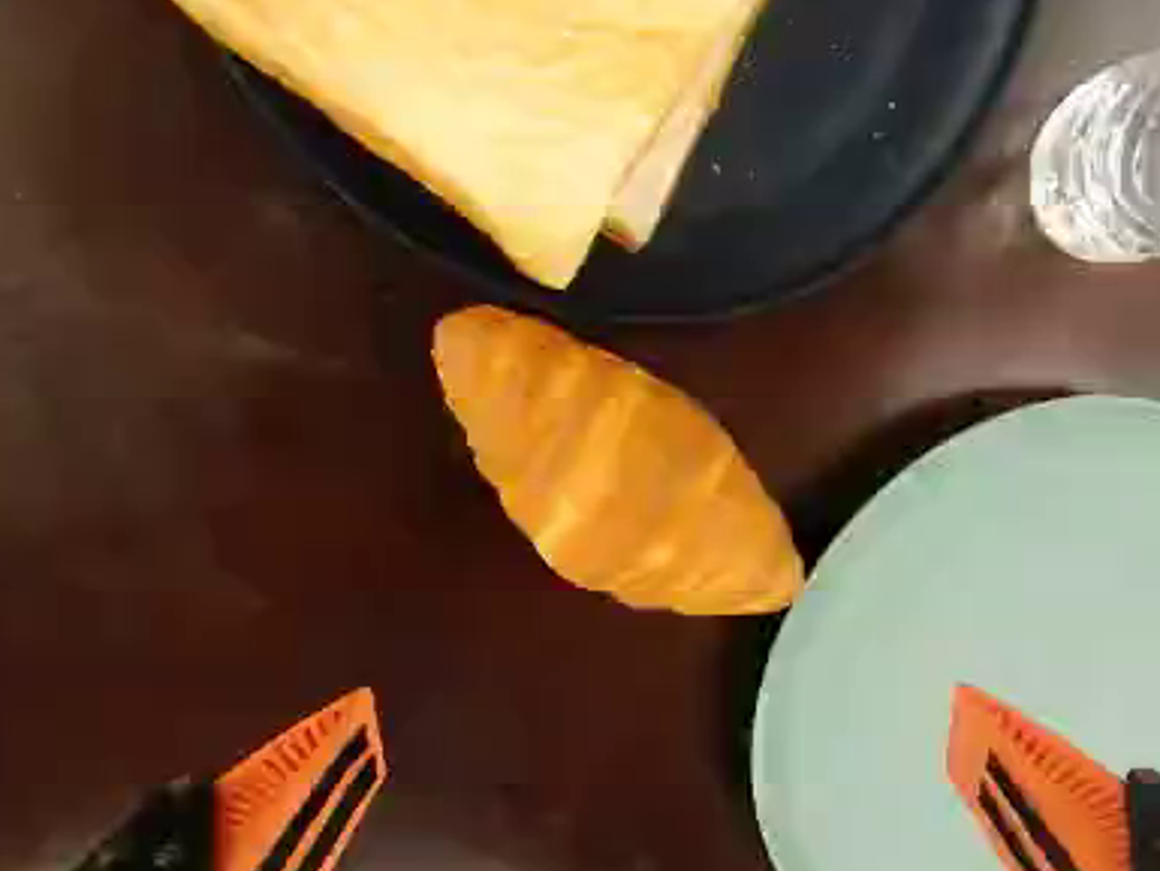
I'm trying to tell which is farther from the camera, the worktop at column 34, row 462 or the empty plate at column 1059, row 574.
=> The empty plate.
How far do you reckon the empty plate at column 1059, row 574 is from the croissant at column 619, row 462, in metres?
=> 0.198 metres.
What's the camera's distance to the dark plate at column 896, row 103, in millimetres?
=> 229 millimetres.
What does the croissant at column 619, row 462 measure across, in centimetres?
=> 6.4 centimetres.
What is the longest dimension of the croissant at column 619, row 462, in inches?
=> 5.2 inches.
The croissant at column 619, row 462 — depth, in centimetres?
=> 20.4 centimetres.
